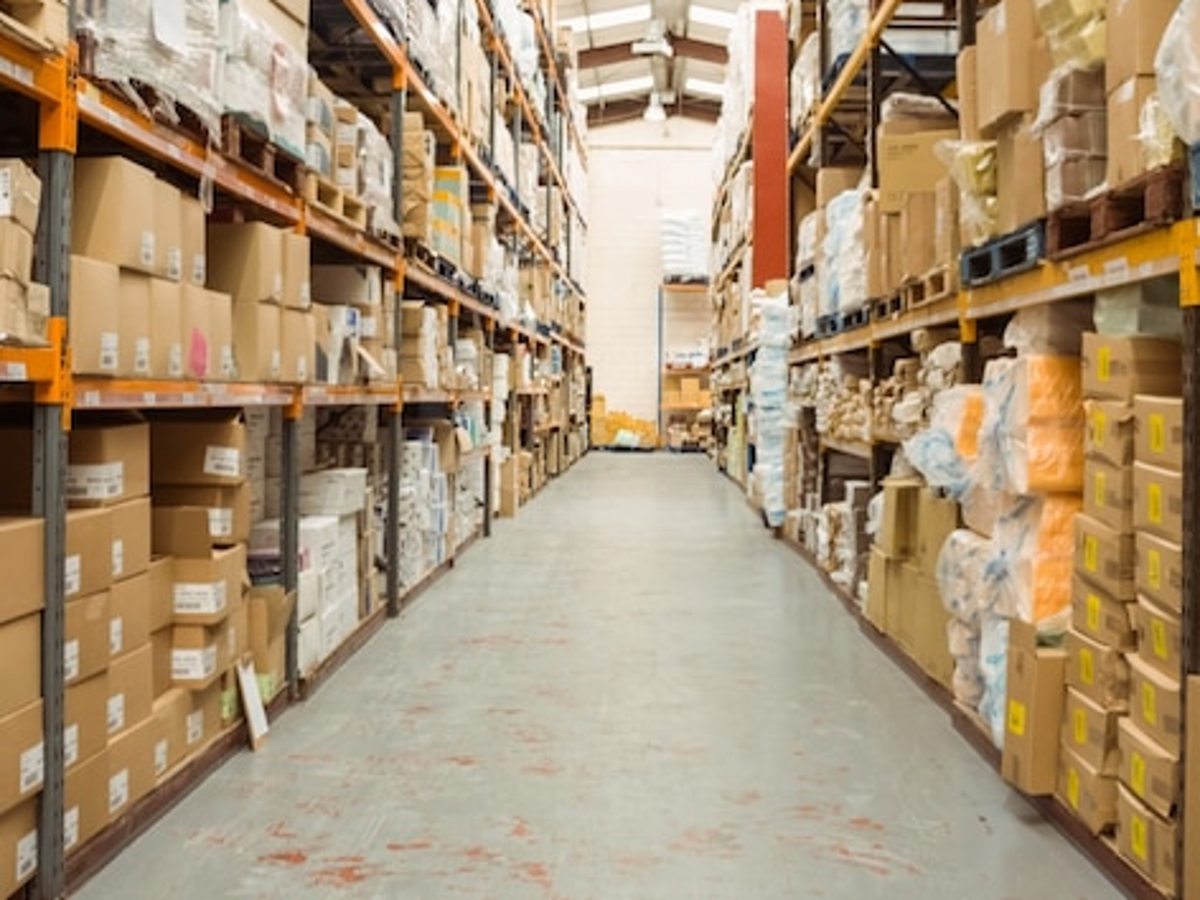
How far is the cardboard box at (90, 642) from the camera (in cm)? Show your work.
Opposite edges: (87, 595), (87, 677)
Real size: about 20.7 cm
Size in the image = 677 - 595 = 82 px
Focal length: about 1100 px
Distance = focal length * real size / size in the image = 1100 * 20.7 / 82 = 277.7 cm
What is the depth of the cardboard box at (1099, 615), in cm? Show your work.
Opposite edges: (1071, 598), (1134, 638)
Real size: about 19.7 cm
Size in the image = sqrt((1134 - 1071)^2 + (638 - 598)^2) = 75 px
Distance = focal length * real size / size in the image = 1100 * 19.7 / 75 = 288.9 cm
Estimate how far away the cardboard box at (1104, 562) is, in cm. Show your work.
Opposite edges: (1077, 515), (1131, 599)
Real size: about 26.1 cm
Size in the image = sqrt((1131 - 1077)^2 + (599 - 515)^2) = 100 px
Distance = focal length * real size / size in the image = 1100 * 26.1 / 100 = 287.1 cm
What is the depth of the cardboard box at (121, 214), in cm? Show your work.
Opposite edges: (120, 156), (120, 267)
Real size: about 29.1 cm
Size in the image = 267 - 156 = 111 px
Distance = focal length * real size / size in the image = 1100 * 29.1 / 111 = 288.4 cm
